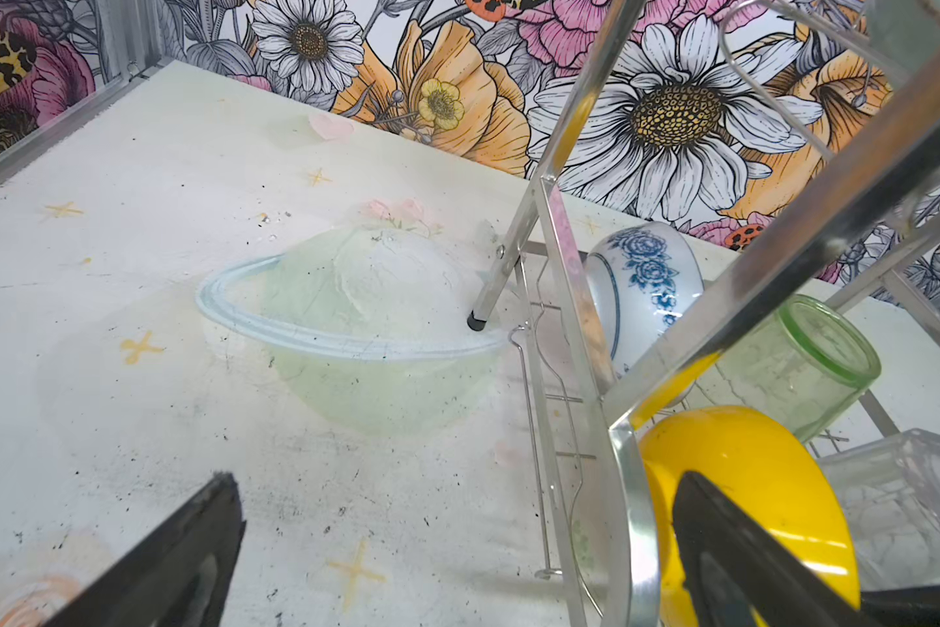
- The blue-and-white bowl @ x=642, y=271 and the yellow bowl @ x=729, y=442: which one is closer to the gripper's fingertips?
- the yellow bowl
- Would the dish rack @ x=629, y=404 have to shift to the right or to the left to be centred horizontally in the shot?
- left
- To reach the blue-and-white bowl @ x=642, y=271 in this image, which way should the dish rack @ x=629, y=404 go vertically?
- up
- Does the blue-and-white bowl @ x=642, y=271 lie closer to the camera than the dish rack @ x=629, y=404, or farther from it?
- farther
